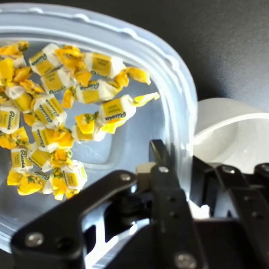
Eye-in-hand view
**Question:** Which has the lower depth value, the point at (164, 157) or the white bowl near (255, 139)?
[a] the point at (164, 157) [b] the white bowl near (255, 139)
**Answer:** [a] the point at (164, 157)

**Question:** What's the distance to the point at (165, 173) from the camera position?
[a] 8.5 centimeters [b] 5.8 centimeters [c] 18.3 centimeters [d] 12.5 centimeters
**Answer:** [d] 12.5 centimeters

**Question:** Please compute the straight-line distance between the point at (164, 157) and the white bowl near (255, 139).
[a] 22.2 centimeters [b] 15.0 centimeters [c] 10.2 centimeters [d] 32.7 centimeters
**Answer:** [a] 22.2 centimeters

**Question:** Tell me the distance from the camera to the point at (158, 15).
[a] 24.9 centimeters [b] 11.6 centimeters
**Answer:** [a] 24.9 centimeters

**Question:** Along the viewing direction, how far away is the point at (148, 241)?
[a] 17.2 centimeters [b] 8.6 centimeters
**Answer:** [b] 8.6 centimeters

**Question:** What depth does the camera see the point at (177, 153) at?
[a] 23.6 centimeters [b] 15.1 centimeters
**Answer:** [b] 15.1 centimeters

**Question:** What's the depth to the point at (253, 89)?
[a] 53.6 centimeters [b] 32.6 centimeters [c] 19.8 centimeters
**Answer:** [b] 32.6 centimeters

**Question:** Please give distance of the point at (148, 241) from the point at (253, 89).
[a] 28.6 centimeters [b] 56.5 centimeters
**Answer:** [a] 28.6 centimeters

